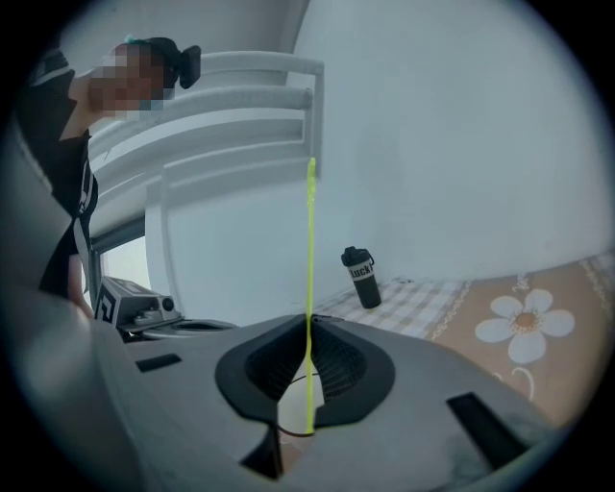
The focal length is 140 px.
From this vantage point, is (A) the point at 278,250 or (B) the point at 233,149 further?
(B) the point at 233,149

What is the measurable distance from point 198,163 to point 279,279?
0.88 meters

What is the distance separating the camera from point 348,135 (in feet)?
1.88

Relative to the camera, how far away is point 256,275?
2.212 feet

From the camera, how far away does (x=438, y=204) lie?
1.117 feet

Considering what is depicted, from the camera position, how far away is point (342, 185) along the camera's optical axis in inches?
29.03

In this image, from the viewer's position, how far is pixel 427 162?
1.083 ft

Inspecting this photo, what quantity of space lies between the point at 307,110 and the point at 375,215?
0.85 meters

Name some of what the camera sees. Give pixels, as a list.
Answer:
- cup (289, 405)
- thin stick (309, 251)

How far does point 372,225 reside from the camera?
2.070ft

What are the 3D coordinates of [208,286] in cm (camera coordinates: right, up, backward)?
(-47.8, -20.8, -59.4)

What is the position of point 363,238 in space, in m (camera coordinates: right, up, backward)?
(0.280, 0.022, -0.710)

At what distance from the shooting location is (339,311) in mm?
513

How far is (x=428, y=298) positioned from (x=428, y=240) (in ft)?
0.63

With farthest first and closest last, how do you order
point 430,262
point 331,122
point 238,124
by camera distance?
point 238,124 > point 331,122 > point 430,262

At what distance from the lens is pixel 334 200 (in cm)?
84.8

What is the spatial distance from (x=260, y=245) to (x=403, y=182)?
677 mm

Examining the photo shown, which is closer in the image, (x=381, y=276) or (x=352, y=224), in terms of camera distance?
(x=381, y=276)
